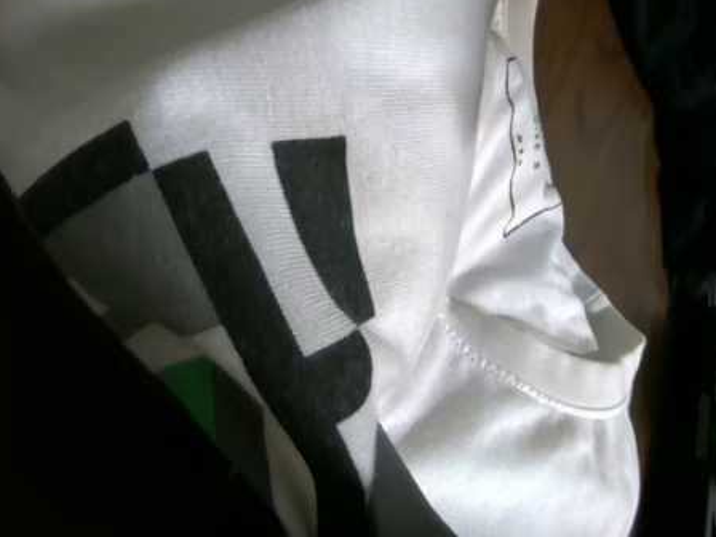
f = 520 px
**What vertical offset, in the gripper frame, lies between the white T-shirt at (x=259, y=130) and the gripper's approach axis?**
up by 55 mm

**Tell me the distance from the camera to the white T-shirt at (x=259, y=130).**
around 75 mm

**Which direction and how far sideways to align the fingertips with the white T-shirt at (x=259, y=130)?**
left by 8 mm

